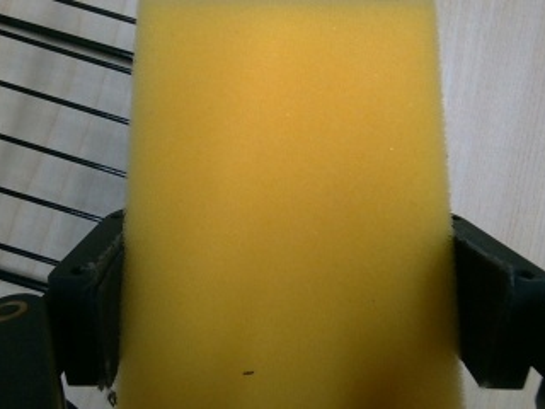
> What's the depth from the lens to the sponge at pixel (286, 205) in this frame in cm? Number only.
6.9
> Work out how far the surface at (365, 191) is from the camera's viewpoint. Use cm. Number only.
7.1
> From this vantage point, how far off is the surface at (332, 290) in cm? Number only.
6.9
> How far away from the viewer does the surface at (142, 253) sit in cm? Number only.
7.2
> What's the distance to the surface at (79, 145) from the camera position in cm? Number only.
15.1
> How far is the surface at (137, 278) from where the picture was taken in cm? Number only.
7.3
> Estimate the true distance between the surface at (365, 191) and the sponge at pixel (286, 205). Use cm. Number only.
1.5
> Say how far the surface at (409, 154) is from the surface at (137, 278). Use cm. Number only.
6.0
